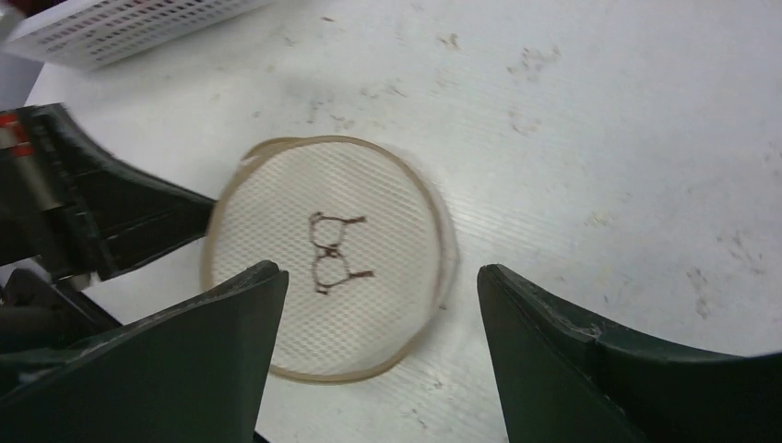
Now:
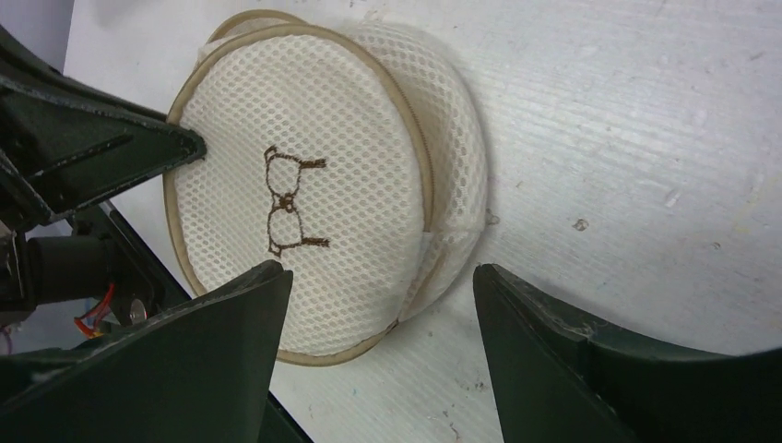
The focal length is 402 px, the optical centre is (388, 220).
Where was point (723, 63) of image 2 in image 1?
[554, 187]
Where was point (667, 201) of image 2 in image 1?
[536, 257]
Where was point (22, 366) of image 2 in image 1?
on the gripper
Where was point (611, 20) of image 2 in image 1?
[501, 160]
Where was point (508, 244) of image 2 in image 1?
[451, 286]
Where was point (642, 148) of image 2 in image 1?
[522, 228]
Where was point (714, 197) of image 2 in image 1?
[558, 254]
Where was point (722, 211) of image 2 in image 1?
[562, 261]
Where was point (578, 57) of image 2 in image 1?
[485, 178]
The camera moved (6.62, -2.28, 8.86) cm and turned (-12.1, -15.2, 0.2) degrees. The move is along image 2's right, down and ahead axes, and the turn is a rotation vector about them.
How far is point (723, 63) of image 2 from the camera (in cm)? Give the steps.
In image 1: (554, 187)
Lens distortion: small
Corrected for the turn = (554, 187) rotated by (12.1, 15.2, -0.2) degrees = (710, 84)
Parallax in y = 84 - 63 = 21 px
Pixels from centre = 84 - 220 = -136 px
Depth = (focal length · move down - pixels from centre · move ahead) / parallax = (402 · (-2.28) - (-136) · 8.86) / 21 = (-916.56 - (-1204.96)) / 21 = 288.4 / 21 = 13.7 cm
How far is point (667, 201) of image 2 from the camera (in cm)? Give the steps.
In image 1: (536, 257)
Lens distortion: small
Corrected for the turn = (536, 257) rotated by (12.1, 15.2, -0.2) degrees = (675, 170)
Parallax in y = 170 - 201 = -31 px
Pixels from centre = 170 - 220 = -50 px
Depth = (focal length · move down - pixels from centre · move ahead) / parallax = (402 · (-2.28) - (-50) · 8.86) / (-31) = (-916.56 - (-443)) / (-31) = -473.56 / (-31) = 15.3 cm
